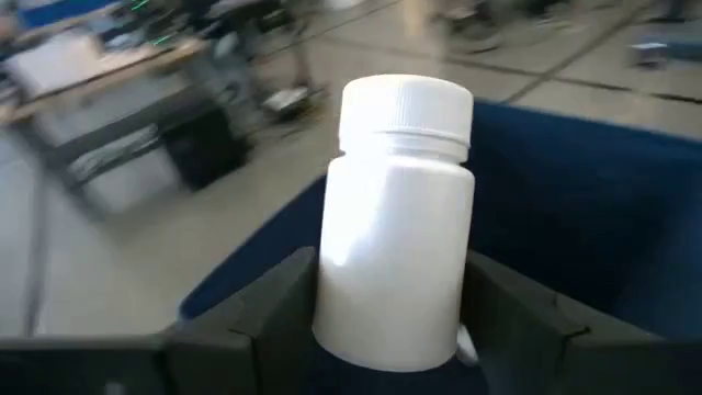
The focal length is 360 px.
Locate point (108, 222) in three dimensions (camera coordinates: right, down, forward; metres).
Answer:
(-1.639, 0.142, 2.343)

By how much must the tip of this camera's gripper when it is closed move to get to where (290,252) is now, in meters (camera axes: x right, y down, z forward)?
(-0.070, 0.030, 0.224)

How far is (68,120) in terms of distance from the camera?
98.78 inches

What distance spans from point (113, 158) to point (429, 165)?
286.0 centimetres

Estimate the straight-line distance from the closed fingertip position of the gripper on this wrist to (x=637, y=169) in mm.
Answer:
343

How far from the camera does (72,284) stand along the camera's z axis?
1938mm

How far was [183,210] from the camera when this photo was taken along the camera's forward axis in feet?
7.469

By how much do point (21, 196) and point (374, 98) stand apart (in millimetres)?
3814

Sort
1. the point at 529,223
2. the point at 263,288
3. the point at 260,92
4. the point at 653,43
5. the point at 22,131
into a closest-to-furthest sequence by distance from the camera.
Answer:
1. the point at 263,288
2. the point at 529,223
3. the point at 653,43
4. the point at 22,131
5. the point at 260,92

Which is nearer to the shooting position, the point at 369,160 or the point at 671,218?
the point at 369,160

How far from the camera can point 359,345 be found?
86mm

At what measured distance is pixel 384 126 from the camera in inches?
3.36

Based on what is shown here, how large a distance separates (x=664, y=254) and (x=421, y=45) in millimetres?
3614

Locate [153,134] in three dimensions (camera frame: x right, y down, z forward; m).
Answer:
(-1.250, -0.413, 2.192)

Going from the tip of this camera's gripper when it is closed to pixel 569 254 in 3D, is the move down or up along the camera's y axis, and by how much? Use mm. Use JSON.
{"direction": "down", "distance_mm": 46}

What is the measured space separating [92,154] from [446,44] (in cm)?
310.5

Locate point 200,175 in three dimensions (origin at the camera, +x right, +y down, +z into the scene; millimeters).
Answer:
(-1039, -175, 2390)

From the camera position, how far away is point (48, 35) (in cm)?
201.0

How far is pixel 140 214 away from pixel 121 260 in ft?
1.367

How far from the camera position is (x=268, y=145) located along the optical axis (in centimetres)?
271.5

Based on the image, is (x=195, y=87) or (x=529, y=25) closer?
(x=195, y=87)

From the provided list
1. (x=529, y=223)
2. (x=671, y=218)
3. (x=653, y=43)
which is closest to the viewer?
(x=671, y=218)

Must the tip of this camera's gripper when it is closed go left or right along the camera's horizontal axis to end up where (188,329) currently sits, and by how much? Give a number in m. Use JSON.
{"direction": "left", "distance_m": 0.038}

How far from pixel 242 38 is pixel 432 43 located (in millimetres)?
1846

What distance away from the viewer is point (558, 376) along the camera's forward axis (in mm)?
62

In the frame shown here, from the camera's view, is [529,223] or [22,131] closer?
[529,223]

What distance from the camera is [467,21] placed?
335.2 centimetres
